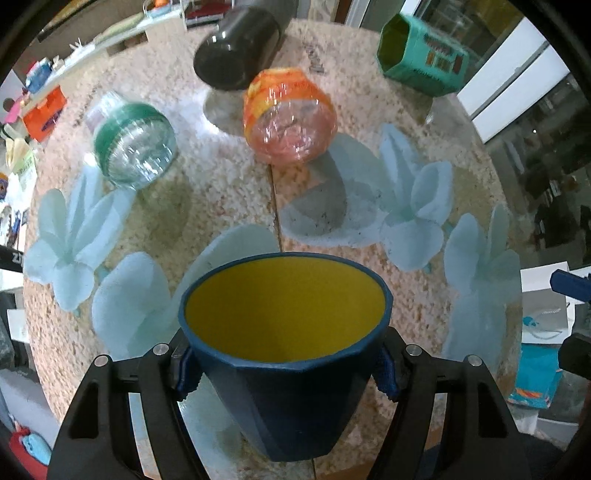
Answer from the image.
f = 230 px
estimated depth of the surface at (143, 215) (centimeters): 15.3
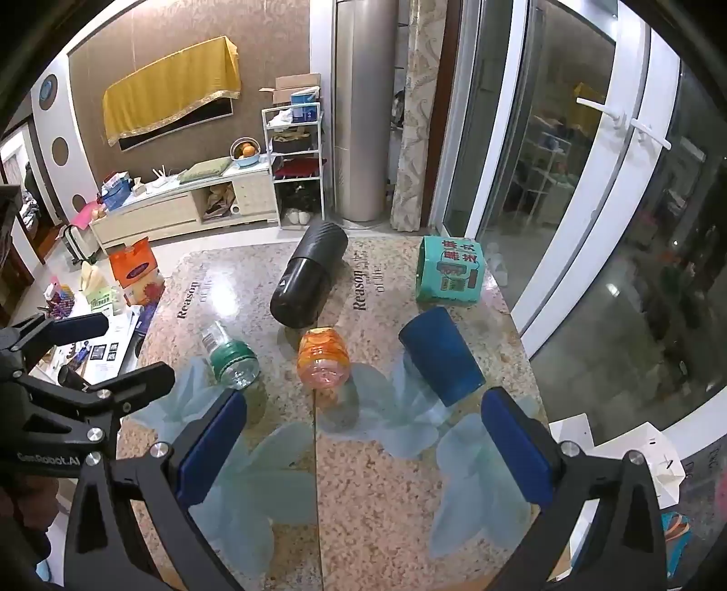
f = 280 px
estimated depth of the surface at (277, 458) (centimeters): 29.1
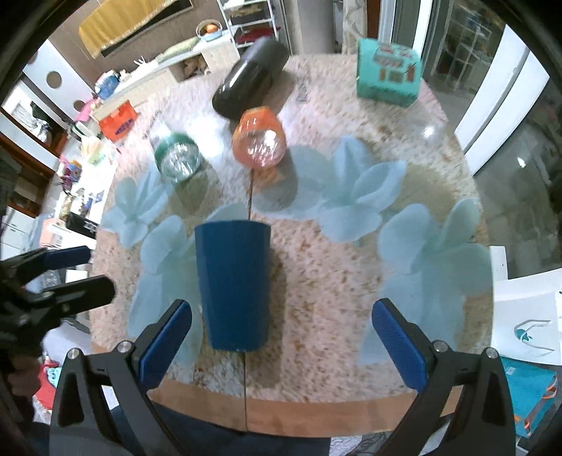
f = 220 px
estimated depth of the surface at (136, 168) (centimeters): 31.8
